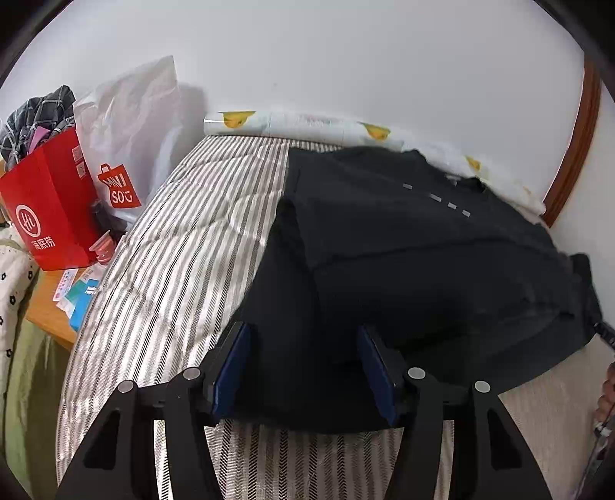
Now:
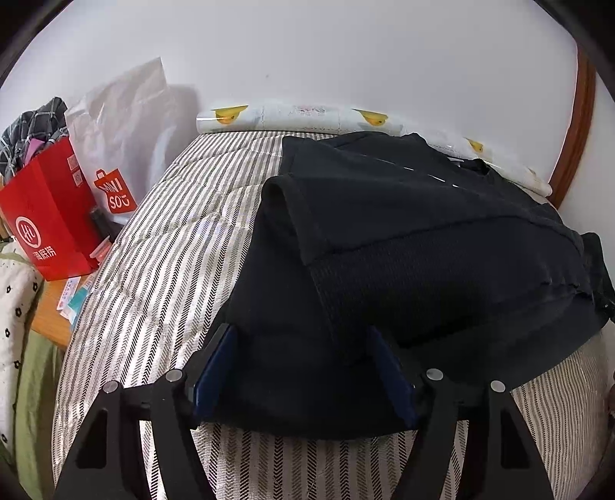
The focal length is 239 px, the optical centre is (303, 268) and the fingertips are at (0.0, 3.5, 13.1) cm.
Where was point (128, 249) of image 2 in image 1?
[138, 250]
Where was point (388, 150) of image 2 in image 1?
[389, 167]
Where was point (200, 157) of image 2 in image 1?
[208, 160]
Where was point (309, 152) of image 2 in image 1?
[315, 165]
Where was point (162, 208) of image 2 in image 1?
[170, 210]
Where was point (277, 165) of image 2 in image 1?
[283, 175]
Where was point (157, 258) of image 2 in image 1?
[168, 261]
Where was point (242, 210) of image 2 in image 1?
[250, 219]
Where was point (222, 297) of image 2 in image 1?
[232, 302]
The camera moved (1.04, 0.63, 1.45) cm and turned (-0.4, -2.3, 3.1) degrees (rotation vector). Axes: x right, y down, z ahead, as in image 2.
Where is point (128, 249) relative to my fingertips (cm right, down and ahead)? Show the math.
Match in image 1: (138, 250)
Lens distortion: too large to triangulate
Estimated depth ≈ 16.4 cm
Right of the camera ≈ -15.0 cm
Down from the camera ≈ -1.6 cm
From the fingertips = (right, down, depth) - fingertips = (-15.0, -1.6, 16.4) - (0.0, 3.5, 13.1) = (-15.0, -5.1, 3.3) cm
If I closed now, would that point be between the fingertips? no
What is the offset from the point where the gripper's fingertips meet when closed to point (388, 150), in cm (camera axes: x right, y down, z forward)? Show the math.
Match in image 1: (389, 167)
Lens distortion: too large to triangulate
Estimated depth ≈ 27.5 cm
Right of the camera ≈ 11.3 cm
Down from the camera ≈ -15.8 cm
From the fingertips = (right, down, depth) - fingertips = (11.3, -15.8, 27.5) - (0.0, 3.5, 13.1) = (11.3, -19.3, 14.4) cm
If I closed now, would that point be between the fingertips? no
